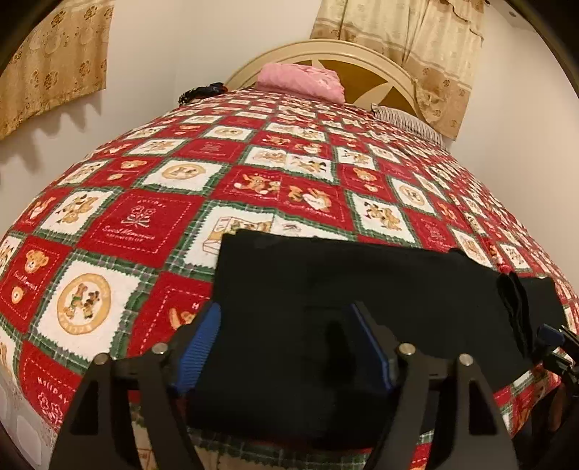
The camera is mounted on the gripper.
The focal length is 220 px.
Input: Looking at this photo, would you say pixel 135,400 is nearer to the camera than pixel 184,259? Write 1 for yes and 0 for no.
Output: 1
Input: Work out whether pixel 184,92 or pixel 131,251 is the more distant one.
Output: pixel 184,92
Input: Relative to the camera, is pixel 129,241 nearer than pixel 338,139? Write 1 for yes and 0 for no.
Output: 1
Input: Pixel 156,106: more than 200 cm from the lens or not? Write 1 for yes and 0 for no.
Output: 0
